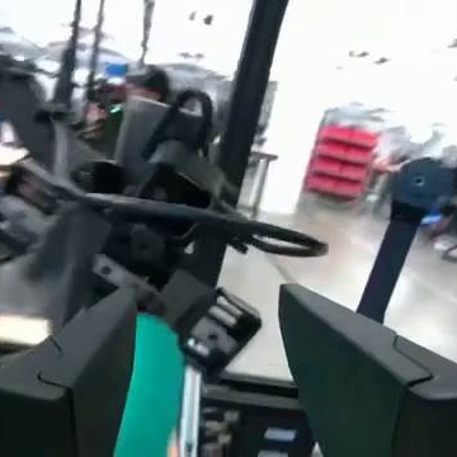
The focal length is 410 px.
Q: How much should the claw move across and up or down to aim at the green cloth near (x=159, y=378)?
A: left 1.5 cm and down 7.9 cm
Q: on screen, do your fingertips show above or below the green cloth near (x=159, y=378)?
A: above
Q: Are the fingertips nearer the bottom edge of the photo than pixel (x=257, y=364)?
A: no
